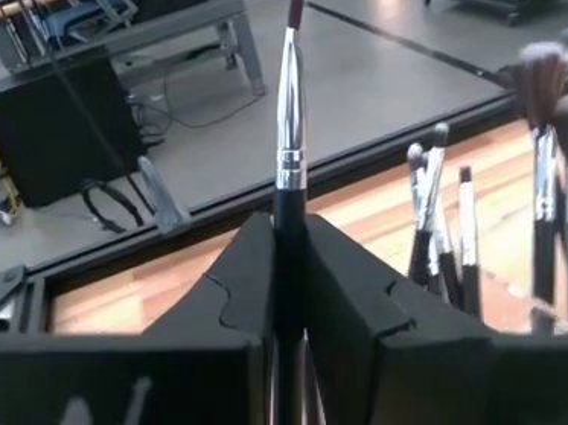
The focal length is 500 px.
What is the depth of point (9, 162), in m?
2.05
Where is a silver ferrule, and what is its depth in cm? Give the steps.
Pixel: (547, 136)
Edges: (544, 130), (544, 220)
Span in pixels = 220 - 130 = 90 px
Actual span ≈ 3.7 cm
Distance = focal length * actual span / span in pixels = 500 * 3.7 / 90 = 20.6 cm
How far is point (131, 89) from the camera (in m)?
2.93
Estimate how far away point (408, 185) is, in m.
0.36
